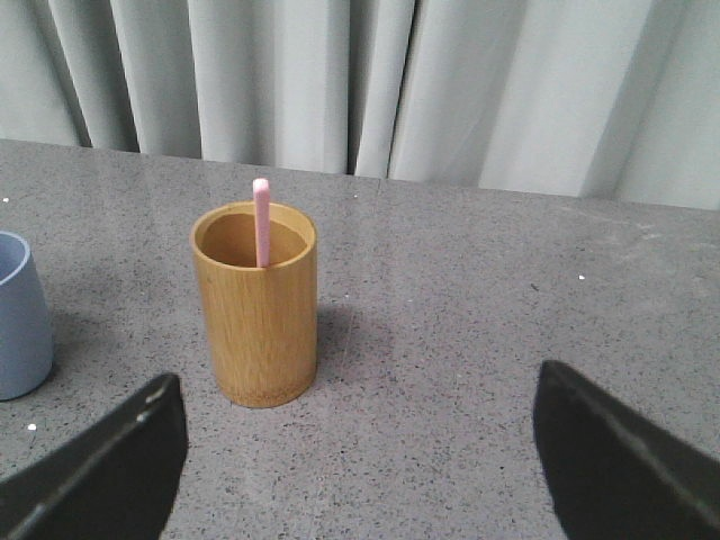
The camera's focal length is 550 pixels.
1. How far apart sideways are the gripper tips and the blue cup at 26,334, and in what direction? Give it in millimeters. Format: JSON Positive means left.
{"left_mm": 228}
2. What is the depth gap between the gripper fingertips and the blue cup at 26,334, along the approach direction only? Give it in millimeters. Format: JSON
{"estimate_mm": 236}
